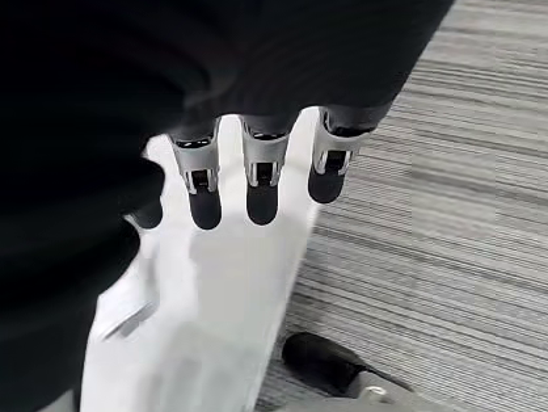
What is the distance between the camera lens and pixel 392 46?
0.081 meters

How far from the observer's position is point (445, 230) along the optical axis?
624 millimetres

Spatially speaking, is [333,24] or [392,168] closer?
[333,24]

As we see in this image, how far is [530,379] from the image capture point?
1.851 ft

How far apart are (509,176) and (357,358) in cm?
33.5

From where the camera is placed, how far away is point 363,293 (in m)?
0.617

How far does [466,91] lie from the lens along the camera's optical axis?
0.678 metres

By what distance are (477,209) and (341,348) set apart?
0.276 metres

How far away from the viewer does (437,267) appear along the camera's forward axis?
0.613 metres

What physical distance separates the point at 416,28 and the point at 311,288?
57.2 cm

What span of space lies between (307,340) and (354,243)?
0.163m

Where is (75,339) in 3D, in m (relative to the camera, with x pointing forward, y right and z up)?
(0.060, -0.031, -0.021)

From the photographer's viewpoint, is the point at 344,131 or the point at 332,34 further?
the point at 344,131

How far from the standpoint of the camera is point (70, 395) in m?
0.065

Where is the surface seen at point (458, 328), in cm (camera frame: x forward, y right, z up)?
(58.9, 24.8, -16.8)

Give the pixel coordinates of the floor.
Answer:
(531, 190)

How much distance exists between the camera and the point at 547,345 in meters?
0.572

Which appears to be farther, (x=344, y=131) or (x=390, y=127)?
(x=390, y=127)
